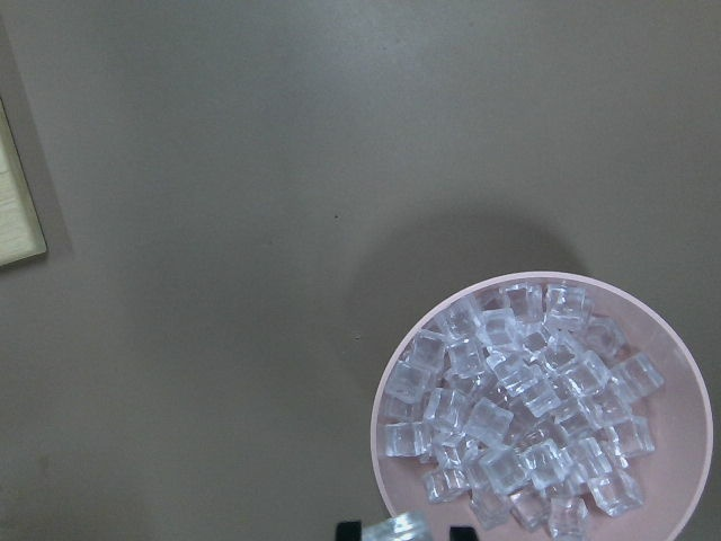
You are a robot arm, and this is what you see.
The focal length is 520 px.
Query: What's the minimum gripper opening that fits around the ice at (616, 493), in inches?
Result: Approx. 1.2 inches
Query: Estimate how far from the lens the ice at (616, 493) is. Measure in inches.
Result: Approx. 13.3 inches
